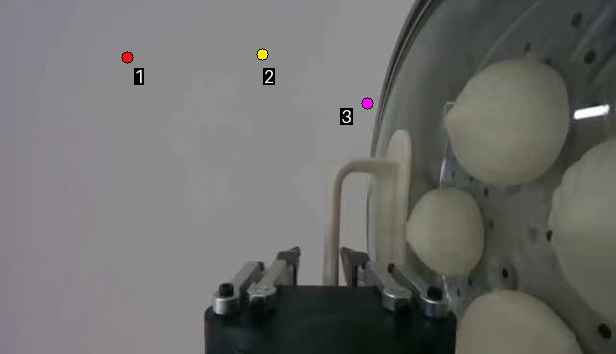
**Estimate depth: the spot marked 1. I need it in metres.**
0.498

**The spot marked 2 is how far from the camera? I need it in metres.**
0.485

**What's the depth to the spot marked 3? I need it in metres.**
0.487

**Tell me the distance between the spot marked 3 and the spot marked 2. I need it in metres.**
0.177

